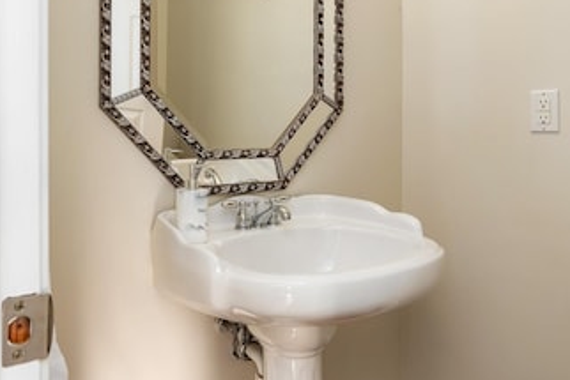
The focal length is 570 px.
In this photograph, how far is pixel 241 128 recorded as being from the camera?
62.9 inches

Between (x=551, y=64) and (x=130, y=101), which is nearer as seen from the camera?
(x=130, y=101)

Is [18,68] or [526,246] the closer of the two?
[18,68]

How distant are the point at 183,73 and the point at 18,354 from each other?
1060 millimetres

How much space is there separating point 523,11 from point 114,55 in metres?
1.13

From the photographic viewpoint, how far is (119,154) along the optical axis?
135 centimetres

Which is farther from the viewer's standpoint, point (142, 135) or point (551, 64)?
point (551, 64)

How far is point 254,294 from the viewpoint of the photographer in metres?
1.17

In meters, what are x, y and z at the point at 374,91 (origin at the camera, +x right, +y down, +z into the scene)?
(0.28, -0.33, 1.92)

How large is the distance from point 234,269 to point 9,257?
29.3 inches

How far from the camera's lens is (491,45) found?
1745 millimetres

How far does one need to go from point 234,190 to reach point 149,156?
281 mm

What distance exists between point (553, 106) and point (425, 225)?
543 mm

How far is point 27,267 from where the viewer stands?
497 millimetres

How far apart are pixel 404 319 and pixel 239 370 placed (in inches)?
25.8

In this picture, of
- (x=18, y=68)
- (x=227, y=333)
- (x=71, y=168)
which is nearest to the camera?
(x=18, y=68)

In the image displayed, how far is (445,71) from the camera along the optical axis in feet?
6.14

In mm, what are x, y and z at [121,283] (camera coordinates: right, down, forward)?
(-407, 231, 1392)

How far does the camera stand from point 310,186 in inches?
70.0

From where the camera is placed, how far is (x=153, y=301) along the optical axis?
1460mm

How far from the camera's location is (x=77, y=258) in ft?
4.27

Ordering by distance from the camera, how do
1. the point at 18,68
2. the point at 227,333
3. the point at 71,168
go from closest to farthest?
1. the point at 18,68
2. the point at 71,168
3. the point at 227,333

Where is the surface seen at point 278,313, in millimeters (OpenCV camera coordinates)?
(-20, 240, 1171)
